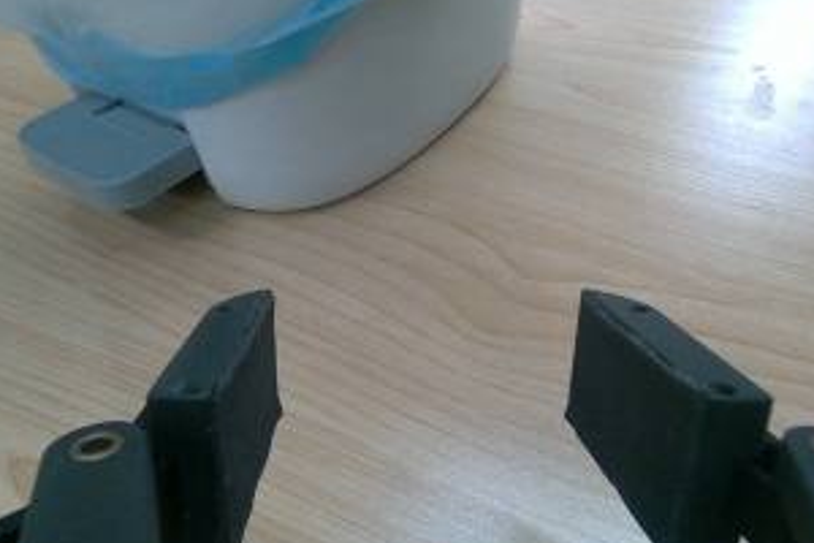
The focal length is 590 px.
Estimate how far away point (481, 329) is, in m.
0.174
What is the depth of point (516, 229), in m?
0.199
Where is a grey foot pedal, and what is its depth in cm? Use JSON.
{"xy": [101, 145], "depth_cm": 20.1}
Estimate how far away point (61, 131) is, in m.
0.210
